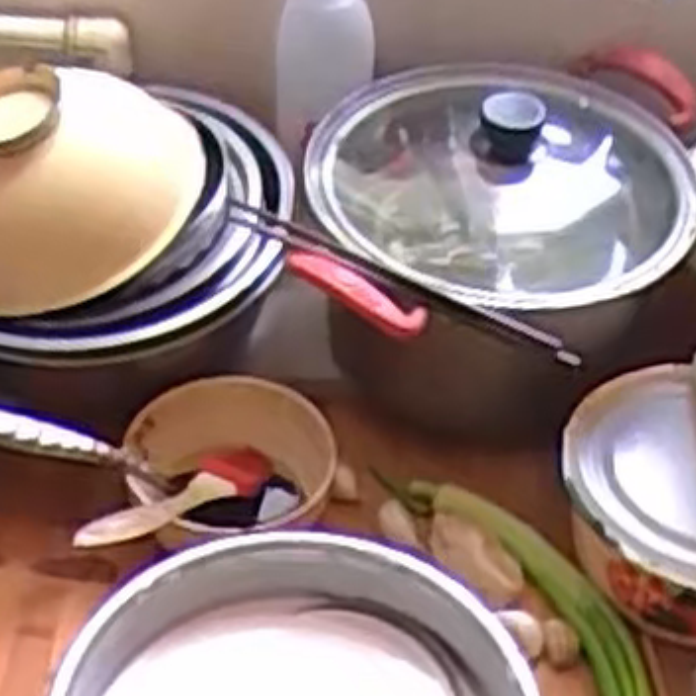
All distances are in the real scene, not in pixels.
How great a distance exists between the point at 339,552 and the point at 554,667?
0.142m

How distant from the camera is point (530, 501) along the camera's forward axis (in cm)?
92.4

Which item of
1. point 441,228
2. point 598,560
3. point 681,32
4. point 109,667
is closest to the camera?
point 109,667

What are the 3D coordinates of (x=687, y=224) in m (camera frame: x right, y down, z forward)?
(0.197, -0.072, 0.847)

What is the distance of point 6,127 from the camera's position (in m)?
0.813

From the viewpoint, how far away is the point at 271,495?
0.864 metres

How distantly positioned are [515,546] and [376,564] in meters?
0.130

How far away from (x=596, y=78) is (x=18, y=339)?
0.433 m

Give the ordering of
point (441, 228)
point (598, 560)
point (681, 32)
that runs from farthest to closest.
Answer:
1. point (681, 32)
2. point (441, 228)
3. point (598, 560)

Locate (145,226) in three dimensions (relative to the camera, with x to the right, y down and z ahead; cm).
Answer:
(-11.7, -7.0, 83.5)

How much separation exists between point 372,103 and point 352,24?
2.10 inches

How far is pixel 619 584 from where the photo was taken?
2.573 ft

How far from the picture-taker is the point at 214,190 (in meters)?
0.865

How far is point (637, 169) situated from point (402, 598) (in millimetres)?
315

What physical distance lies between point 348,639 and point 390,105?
0.366 meters

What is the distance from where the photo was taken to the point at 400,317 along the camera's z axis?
0.780 m

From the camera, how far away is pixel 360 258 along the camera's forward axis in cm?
82.7

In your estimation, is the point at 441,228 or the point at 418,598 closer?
the point at 418,598

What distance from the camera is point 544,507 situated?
92.3 cm

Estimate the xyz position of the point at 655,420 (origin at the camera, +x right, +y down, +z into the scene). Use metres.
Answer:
(0.174, 0.041, 0.820)

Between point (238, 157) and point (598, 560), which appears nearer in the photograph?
point (598, 560)

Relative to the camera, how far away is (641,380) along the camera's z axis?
84.4cm

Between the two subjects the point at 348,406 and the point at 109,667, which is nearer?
the point at 109,667
